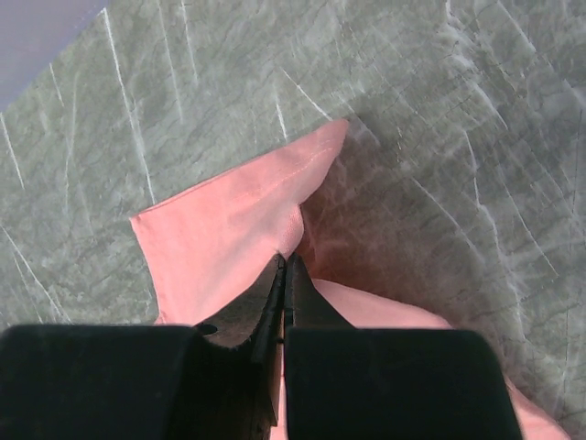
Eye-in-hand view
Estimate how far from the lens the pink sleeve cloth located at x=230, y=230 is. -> Close to 0.231 meters.
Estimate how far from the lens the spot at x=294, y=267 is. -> Close to 0.124 meters.
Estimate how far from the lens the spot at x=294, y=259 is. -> Close to 0.134 meters.
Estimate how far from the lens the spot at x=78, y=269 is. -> Close to 0.316 meters.
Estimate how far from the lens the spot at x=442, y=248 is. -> Close to 0.190 meters.
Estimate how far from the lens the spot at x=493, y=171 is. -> Close to 0.171 meters.
